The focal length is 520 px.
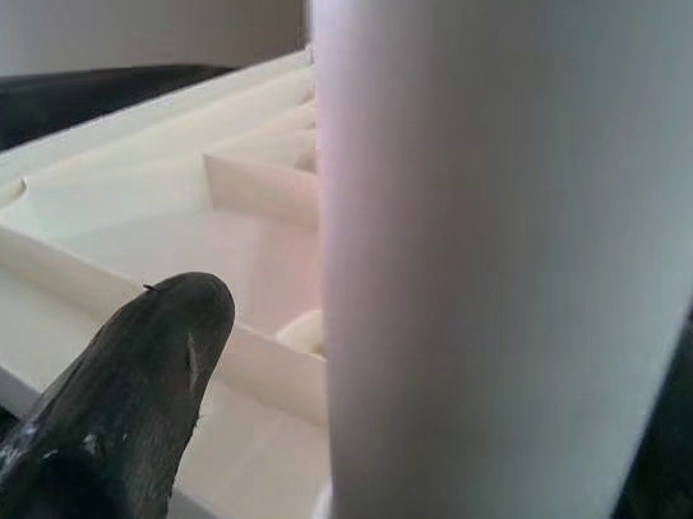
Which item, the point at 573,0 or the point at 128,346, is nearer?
the point at 573,0

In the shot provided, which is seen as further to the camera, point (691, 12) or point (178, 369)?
point (178, 369)

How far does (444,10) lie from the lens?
0.051m

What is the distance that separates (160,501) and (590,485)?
5.6 cm

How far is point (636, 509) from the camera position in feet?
0.210

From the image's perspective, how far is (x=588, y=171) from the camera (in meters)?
0.055

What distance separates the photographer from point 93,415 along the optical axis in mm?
59

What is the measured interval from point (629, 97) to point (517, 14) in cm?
1.5

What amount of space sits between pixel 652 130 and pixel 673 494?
4.2 cm

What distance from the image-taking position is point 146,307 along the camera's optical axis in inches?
3.00

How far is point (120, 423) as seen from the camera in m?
0.061

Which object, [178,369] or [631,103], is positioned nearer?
[631,103]

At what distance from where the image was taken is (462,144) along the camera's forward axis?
0.182ft

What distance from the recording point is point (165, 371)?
0.070 m

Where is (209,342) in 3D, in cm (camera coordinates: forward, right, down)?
(8.4, -2.2, 1.3)

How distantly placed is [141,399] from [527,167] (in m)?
0.053

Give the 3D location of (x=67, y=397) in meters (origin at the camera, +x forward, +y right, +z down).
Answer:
(0.061, -0.033, 0.016)

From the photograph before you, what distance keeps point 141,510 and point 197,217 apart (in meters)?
0.256

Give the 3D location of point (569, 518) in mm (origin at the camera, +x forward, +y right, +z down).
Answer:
(62, 26, 31)

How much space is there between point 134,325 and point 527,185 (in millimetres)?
55

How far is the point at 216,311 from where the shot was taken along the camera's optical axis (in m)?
0.086
